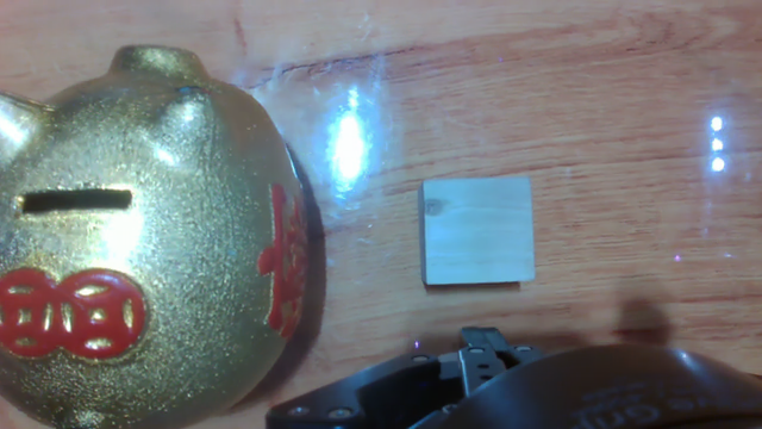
Question: Suppose someone at the camera is told the shiny golden piggy bank is rightward of the small pale wooden cube at (x=474, y=210). Were they told the truth?
Answer: No.

Question: To move the small pale wooden cube at (x=474, y=210) onto the spot of the shiny golden piggy bank by the shortest path, which way does it go in the image, left or right?
Answer: Left.

